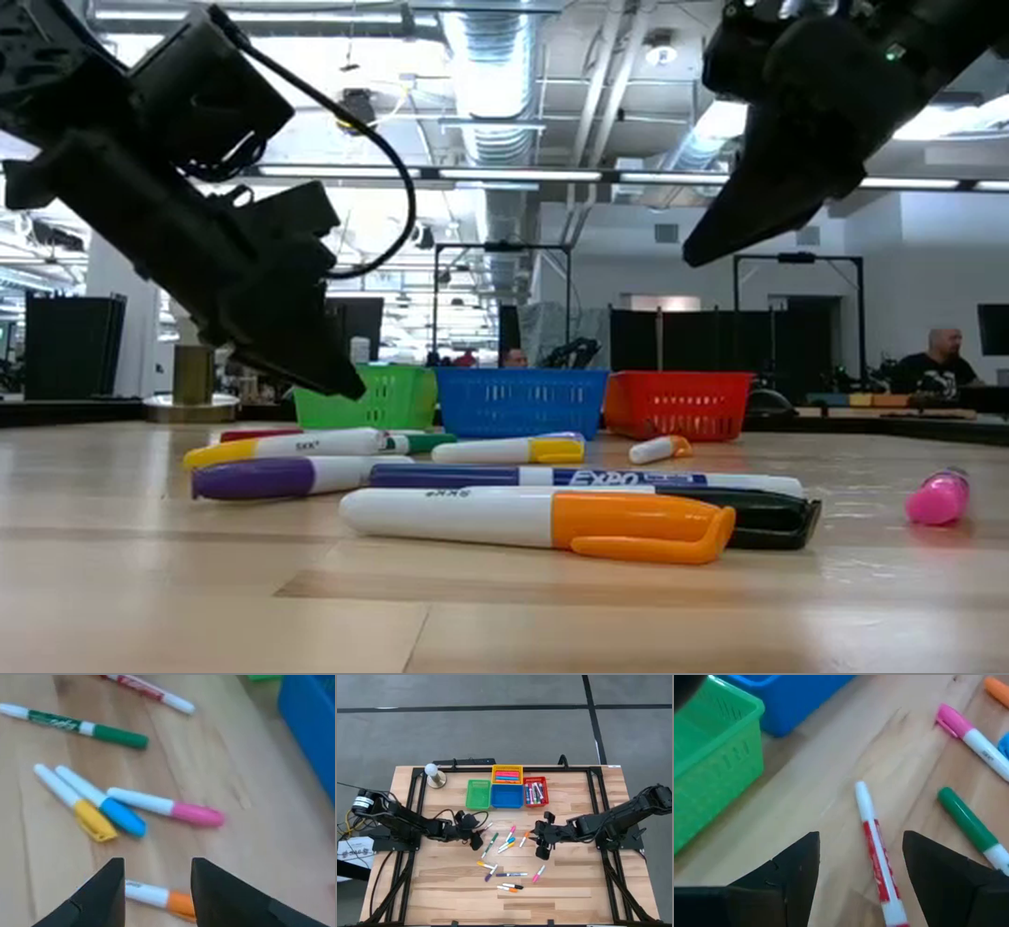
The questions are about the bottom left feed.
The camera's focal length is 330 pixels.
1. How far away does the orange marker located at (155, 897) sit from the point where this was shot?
The orange marker located at (155, 897) sits about 208 mm away.
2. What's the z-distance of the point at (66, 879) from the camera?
216 mm from the camera.
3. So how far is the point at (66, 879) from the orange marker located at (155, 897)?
63 mm
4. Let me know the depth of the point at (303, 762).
Maybe 291 mm.
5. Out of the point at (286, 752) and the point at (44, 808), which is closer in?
Closer: the point at (44, 808)
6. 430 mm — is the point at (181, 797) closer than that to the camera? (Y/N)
Y.
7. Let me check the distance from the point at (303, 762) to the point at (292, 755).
11 mm or so.
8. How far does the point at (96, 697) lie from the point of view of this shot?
It's roughly 300 mm from the lens.
